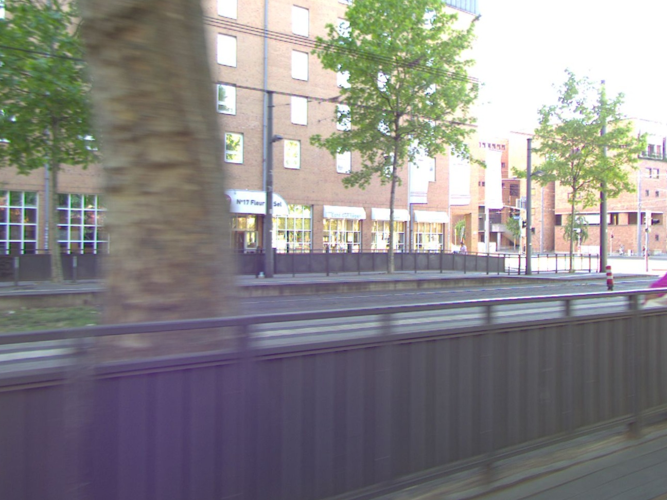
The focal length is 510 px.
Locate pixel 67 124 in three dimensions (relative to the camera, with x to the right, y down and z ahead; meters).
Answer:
(-7.49, -3.39, 14.15)

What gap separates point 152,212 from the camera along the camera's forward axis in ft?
9.21

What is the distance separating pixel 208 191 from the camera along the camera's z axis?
9.78 ft

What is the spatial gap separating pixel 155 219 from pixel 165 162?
1.03 feet

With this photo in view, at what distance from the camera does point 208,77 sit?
125 inches

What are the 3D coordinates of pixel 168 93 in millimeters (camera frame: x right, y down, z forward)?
(-928, -843, 2823)

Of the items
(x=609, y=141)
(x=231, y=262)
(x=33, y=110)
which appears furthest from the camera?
(x=609, y=141)

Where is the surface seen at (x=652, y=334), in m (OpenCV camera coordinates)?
(2.29, 0.58, 3.66)

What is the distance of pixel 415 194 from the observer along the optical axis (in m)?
31.5

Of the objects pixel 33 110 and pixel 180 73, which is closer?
pixel 180 73

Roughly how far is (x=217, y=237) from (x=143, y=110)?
2.65 ft

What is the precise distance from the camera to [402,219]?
37035 millimetres

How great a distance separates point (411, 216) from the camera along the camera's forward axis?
37.2 metres

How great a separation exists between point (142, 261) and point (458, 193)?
3195cm

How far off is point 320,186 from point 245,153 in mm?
5535

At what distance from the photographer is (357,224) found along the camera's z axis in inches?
1383

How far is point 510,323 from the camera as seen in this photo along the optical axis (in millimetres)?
7455

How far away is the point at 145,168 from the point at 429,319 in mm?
5707

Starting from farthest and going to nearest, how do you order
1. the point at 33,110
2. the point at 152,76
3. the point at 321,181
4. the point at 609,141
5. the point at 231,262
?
the point at 321,181
the point at 609,141
the point at 33,110
the point at 231,262
the point at 152,76

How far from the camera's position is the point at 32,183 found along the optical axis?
24752 mm

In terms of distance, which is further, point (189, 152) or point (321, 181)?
point (321, 181)

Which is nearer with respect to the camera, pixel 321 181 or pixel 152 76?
pixel 152 76

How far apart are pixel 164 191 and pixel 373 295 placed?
11285 millimetres
